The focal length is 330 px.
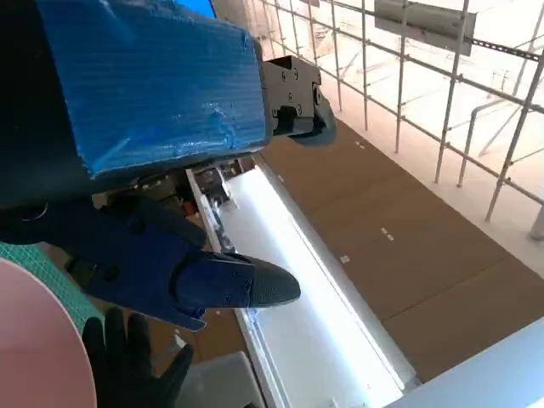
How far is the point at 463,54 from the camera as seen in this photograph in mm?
2552

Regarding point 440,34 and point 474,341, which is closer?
point 474,341

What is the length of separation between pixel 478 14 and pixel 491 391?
251.4 centimetres

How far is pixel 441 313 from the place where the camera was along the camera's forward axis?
1900 mm

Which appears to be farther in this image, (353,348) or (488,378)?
(353,348)

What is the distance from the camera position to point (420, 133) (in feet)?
10.152

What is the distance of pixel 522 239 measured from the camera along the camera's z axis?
229.9cm

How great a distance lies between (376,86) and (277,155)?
1356 mm

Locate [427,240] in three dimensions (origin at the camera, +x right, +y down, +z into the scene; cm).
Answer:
(106.2, 23.0, 224.7)

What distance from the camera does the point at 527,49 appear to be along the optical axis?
7.247ft

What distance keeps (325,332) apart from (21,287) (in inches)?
79.88

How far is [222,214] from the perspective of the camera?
305.3cm

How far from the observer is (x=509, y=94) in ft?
7.925

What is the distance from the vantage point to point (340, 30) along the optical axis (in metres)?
3.680

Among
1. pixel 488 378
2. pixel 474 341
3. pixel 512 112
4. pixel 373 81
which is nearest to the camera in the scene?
pixel 488 378

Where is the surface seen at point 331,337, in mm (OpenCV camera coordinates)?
(375, 819, 2077)

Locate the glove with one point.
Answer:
(128, 366)

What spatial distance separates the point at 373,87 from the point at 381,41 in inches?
17.99
